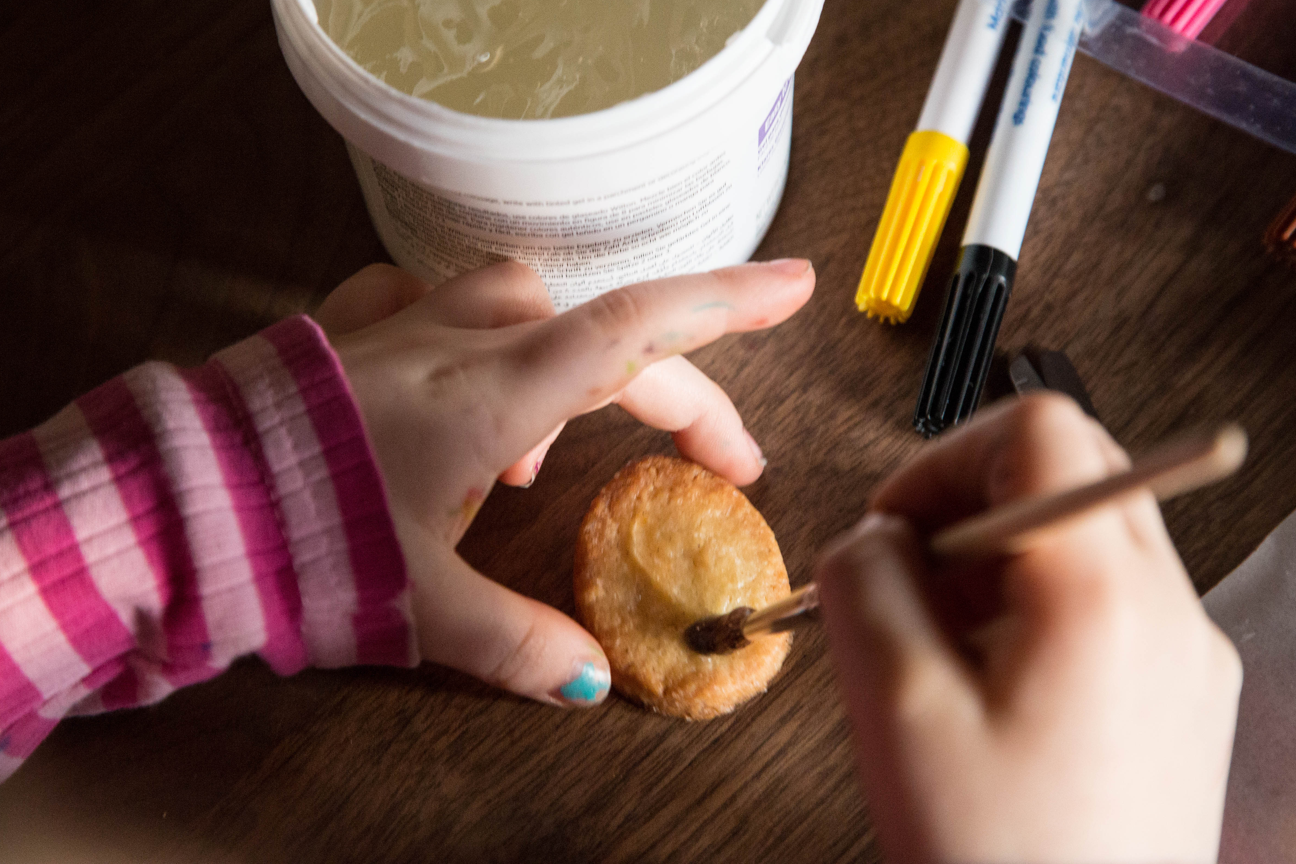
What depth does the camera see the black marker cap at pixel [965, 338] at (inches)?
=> ~11.8 inches
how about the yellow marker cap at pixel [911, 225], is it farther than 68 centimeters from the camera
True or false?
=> false
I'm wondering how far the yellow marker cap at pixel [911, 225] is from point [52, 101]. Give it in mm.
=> ~177 millimeters
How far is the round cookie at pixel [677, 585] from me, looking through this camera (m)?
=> ~0.292 meters
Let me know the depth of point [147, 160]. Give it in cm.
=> ~32.5 centimeters
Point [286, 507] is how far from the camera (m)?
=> ~0.251 meters
